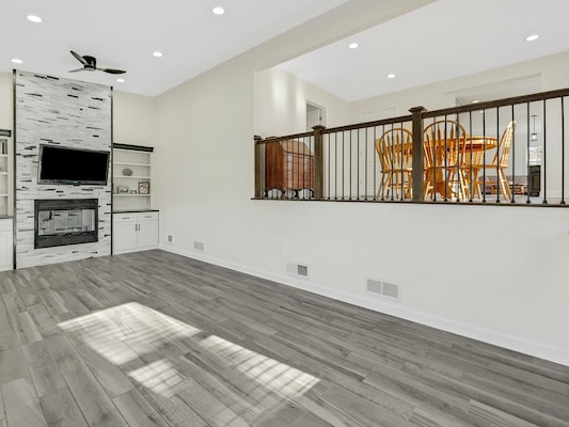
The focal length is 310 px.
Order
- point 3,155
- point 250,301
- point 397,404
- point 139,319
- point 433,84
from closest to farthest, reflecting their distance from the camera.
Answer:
point 397,404, point 139,319, point 250,301, point 3,155, point 433,84

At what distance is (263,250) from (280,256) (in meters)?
0.34

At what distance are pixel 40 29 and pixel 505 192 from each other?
6.27 m

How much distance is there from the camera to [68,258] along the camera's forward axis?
5588mm

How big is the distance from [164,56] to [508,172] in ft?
33.0

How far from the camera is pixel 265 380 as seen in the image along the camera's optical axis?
6.57 feet

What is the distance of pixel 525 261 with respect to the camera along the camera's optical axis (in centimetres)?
246

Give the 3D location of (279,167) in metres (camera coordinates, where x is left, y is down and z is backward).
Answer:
(0.08, -0.66, -4.33)

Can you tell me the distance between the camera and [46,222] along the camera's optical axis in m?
5.41

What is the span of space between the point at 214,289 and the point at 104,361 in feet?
5.70

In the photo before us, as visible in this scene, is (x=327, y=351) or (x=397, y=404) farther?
(x=327, y=351)

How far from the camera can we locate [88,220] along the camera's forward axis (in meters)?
5.87

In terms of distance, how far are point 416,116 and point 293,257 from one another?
7.30ft

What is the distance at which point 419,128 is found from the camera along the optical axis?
3048 millimetres

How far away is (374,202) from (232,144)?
2.61 meters

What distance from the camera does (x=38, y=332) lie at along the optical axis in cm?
264

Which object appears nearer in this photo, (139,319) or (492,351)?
(492,351)

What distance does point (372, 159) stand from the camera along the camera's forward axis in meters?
7.36

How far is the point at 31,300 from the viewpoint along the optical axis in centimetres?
348

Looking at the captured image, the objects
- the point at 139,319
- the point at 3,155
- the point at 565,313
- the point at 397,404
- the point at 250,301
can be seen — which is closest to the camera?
the point at 397,404

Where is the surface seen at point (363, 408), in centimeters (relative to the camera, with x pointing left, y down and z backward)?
(-45, 112, -176)

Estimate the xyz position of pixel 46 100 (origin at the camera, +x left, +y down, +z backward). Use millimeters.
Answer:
(4302, -2034, -5440)

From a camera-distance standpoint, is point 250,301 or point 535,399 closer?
point 535,399
